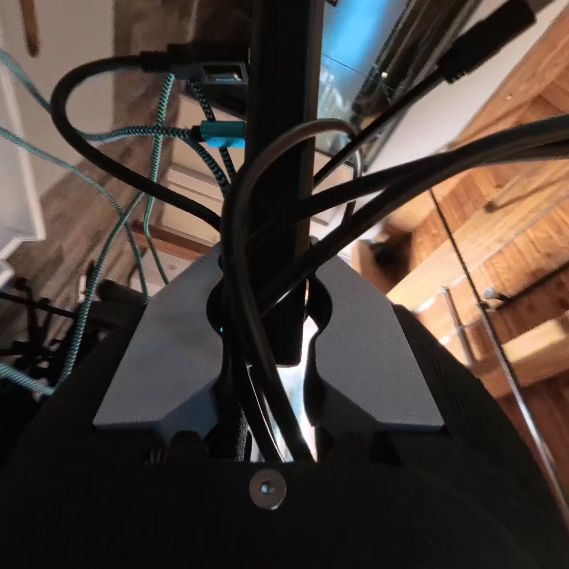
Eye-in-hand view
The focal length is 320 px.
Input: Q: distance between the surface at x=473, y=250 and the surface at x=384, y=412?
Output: About 11.8 ft.
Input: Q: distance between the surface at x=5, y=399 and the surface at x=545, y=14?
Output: About 16.0 ft.
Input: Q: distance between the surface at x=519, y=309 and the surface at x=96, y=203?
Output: About 11.5 ft.
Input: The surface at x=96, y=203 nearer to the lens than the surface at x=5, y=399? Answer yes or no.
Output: No.
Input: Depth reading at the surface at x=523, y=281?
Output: About 9.2 ft.
